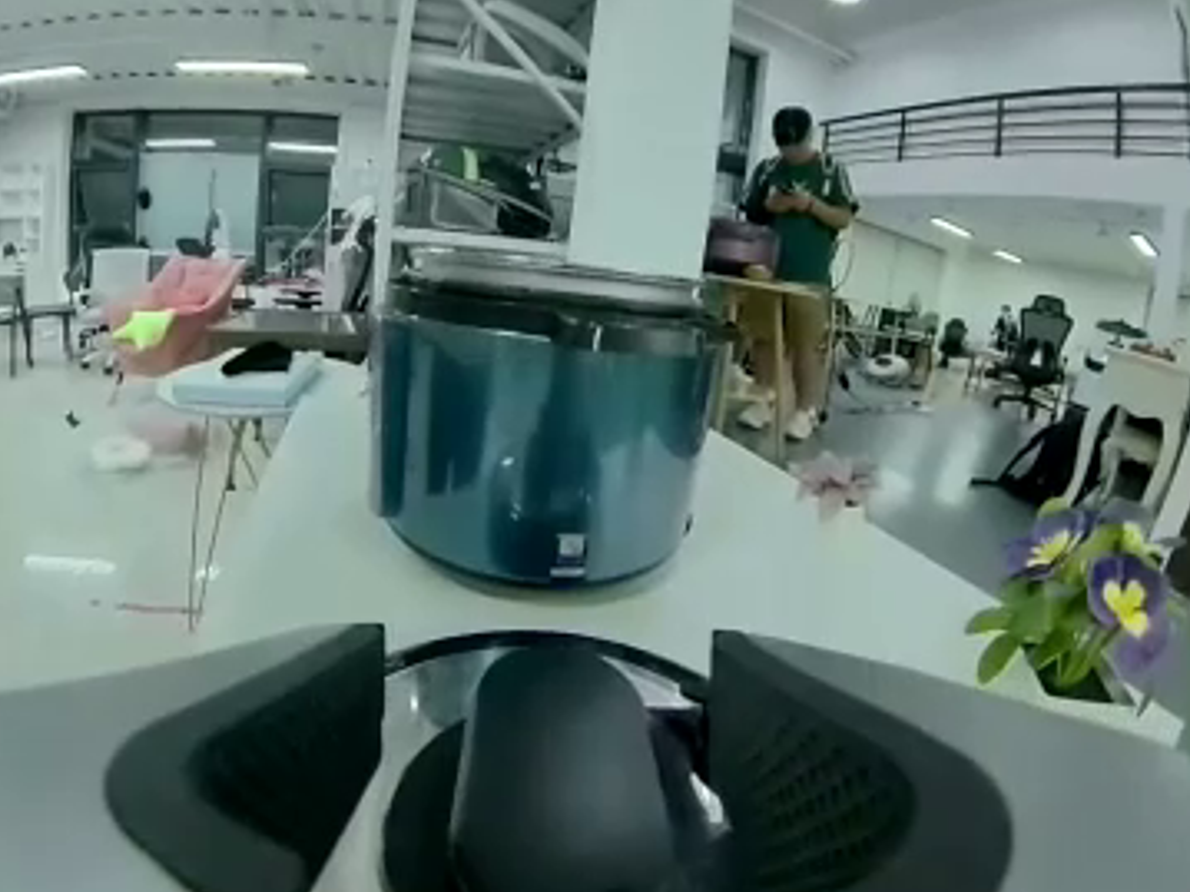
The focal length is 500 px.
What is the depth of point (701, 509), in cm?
49.1
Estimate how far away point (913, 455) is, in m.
2.352
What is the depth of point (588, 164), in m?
1.102
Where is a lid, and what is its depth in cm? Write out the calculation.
Position in the image: (442, 266)
Edge pixels: (414, 264), (704, 296)
Apparent size = √((704 − 414)² + (296 − 264)²) = 292 px
Real size ≈ 17.8 cm
Distance from the camera = focal length × real size / apparent size = 500 × 17.8 / 292 = 30.5 cm
